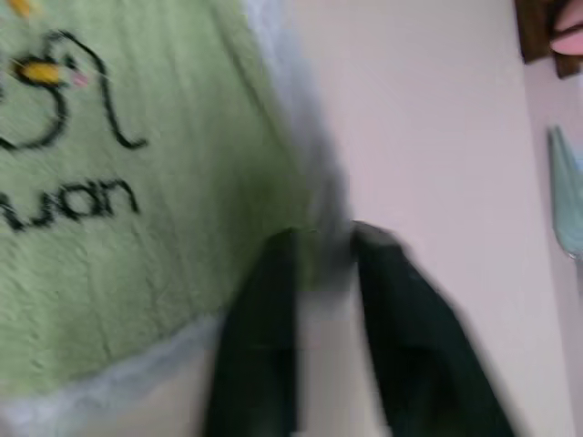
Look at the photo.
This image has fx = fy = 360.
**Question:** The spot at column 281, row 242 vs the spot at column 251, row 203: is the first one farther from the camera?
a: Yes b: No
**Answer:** b

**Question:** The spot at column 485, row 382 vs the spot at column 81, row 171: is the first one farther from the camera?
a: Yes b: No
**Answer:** b

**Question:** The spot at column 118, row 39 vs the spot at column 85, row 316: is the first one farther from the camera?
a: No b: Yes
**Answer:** b

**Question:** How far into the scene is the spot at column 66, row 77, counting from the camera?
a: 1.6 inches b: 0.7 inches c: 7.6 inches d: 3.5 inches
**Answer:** d

